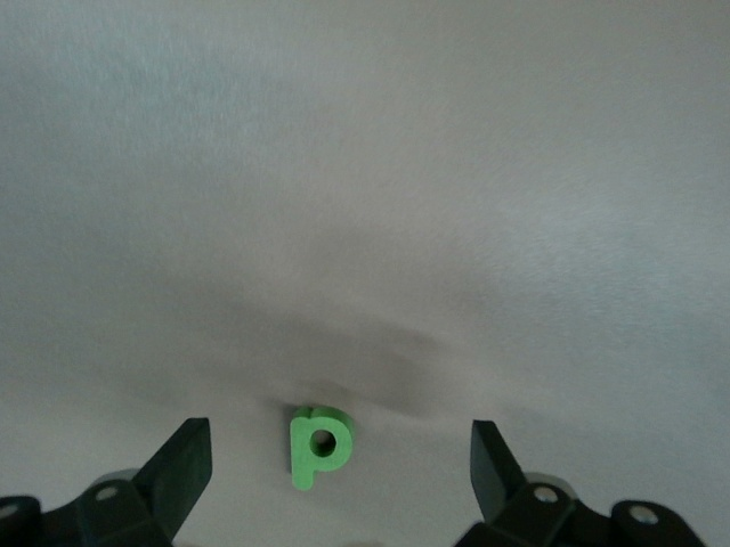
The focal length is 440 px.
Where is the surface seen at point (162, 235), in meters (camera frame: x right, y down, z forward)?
(-0.077, -0.016, 0.165)

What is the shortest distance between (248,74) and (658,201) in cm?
15.4

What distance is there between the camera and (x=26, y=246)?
16.7cm

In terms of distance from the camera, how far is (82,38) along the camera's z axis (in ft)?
0.501

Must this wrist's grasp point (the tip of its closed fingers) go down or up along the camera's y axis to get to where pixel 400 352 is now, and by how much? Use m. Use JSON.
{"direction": "up", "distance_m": 0.033}

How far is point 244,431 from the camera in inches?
7.08

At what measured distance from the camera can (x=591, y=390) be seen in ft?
0.567

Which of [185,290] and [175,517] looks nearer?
[175,517]

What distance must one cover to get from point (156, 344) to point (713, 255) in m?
0.214

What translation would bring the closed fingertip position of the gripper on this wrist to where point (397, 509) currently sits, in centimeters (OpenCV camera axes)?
(2.2, 3.5, 2.1)

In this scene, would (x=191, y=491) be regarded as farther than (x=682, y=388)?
No

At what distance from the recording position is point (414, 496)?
0.184 meters

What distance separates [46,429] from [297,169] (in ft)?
0.492

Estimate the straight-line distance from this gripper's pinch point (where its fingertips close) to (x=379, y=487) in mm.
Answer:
35

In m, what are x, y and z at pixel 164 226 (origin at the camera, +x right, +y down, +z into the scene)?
(-0.076, -0.020, 0.164)

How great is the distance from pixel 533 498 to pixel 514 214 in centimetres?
9.6

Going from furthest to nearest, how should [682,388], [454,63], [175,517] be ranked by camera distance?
[682,388] → [454,63] → [175,517]

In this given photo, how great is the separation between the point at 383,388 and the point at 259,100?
117 mm

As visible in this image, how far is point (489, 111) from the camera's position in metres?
0.154

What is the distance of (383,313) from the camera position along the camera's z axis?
0.169m

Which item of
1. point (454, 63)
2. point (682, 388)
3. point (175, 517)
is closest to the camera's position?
point (175, 517)

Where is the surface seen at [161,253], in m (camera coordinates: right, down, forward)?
(-0.078, -0.009, 0.166)

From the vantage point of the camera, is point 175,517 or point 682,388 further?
point 682,388

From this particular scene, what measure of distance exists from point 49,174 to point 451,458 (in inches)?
7.45

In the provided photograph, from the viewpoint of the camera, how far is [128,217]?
0.164 meters

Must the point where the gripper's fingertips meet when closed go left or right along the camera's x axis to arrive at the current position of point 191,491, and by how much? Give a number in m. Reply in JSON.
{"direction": "left", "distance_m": 0.044}

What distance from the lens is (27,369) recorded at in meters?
0.177
